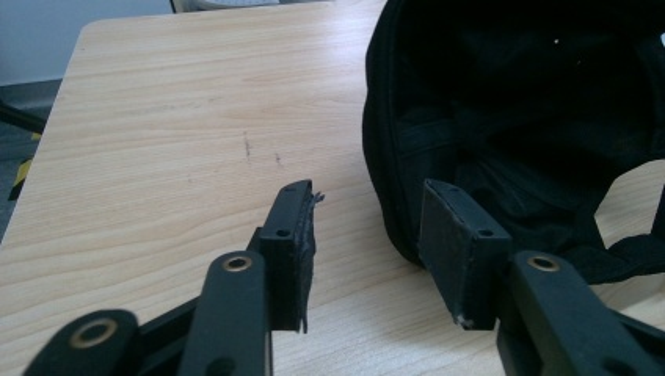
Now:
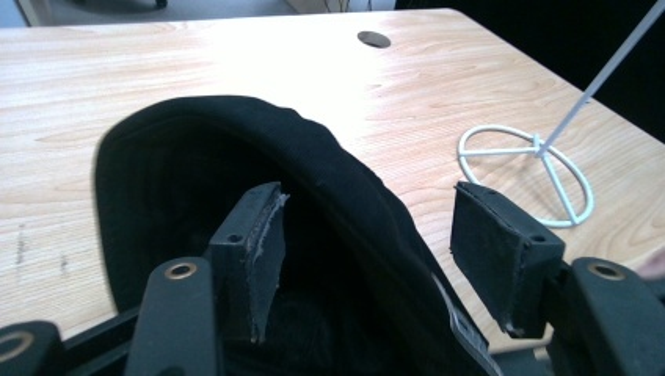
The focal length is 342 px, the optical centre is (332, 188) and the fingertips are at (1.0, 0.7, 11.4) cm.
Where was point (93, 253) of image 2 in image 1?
[297, 153]
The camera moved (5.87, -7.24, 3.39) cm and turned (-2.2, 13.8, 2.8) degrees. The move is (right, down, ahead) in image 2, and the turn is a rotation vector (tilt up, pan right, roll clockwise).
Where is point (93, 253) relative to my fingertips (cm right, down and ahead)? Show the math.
Same point in image 1: (297, 153)
Lens distortion: small
Without the rotation = (297, 153) rotated by (2.2, -13.8, -2.8) degrees = (207, 141)
Parallax in x = 207 − 93 = 114 px
Pixels from centre = 207 − 332 = -125 px
Depth = (focal length × move right − pixels from centre × move ahead) ÷ parallax = (342 × 5.87 − (-125) × 3.39) ÷ 114 = (2007.54 − (-423.75)) ÷ 114 = 2431.29 ÷ 114 = 21.3 cm
Right of the camera ≈ -15.1 cm
Down from the camera ≈ 4.1 cm
From the fingertips = (right, down, depth) − fingertips = (-15.1, 4.1, 21.3) − (1.0, 0.7, 11.4) = (-16.1, 3.4, 9.9) cm
Would closing now pinch that exact spot? no
